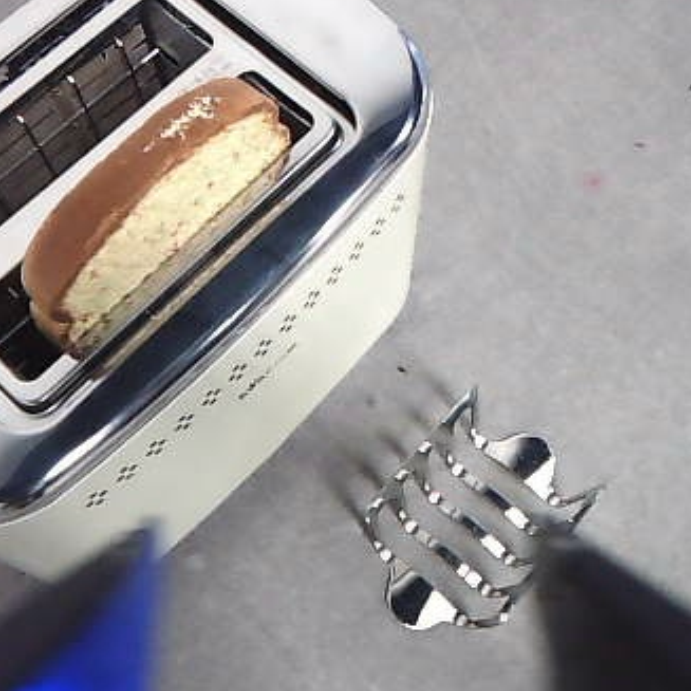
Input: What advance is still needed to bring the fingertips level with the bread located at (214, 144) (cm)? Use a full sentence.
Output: In the pointing direction, the distance still to close between the jaws and the bread located at (214, 144) is 18.8 centimetres.
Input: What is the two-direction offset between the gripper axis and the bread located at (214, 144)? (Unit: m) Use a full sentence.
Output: Aligning the claw with the bread located at (214, 144) in gripper coordinates takes 0.041 metres to the left and 0.029 metres up.
